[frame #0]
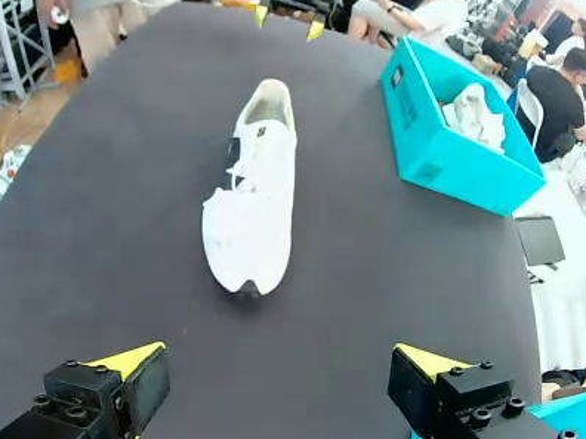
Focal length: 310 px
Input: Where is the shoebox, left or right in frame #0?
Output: Right
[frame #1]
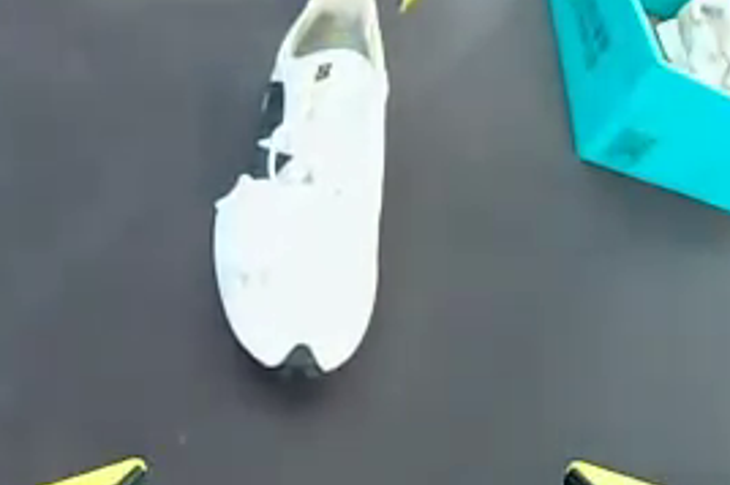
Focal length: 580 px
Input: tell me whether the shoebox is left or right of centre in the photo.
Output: Right
